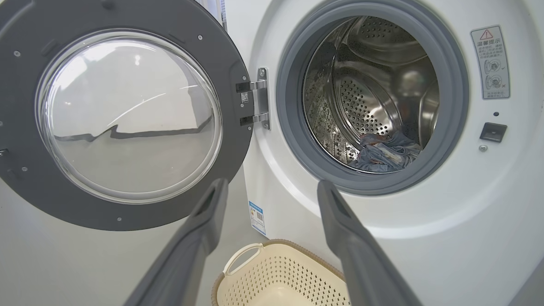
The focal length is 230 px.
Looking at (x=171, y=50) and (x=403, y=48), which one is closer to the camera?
(x=171, y=50)

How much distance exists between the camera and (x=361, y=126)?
679 millimetres

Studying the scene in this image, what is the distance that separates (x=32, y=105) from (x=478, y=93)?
57.1 cm

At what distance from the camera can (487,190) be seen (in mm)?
276

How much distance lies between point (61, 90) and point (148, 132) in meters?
0.121

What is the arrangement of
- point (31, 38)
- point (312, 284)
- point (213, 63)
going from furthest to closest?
point (312, 284), point (213, 63), point (31, 38)

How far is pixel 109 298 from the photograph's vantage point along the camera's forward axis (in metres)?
0.529

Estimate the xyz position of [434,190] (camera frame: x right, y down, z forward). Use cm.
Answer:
(23.3, 5.4, 32.5)

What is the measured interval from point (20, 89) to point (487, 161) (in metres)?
0.607

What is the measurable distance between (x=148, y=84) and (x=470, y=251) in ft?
1.683

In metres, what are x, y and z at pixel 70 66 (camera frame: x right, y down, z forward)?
(-0.275, -0.119, 0.288)

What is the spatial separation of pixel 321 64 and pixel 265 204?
0.412m

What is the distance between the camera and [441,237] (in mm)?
322

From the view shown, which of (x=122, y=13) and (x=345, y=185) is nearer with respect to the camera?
(x=122, y=13)

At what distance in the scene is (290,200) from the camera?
52.5 centimetres

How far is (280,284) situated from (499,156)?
48.8cm

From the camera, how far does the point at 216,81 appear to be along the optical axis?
16.31 inches

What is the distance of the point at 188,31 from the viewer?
14.25 inches

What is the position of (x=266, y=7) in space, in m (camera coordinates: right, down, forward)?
(-0.008, -0.248, 0.377)

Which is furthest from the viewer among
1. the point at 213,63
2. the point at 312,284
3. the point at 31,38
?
the point at 312,284

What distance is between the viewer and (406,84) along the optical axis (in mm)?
607

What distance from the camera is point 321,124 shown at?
2.178 feet
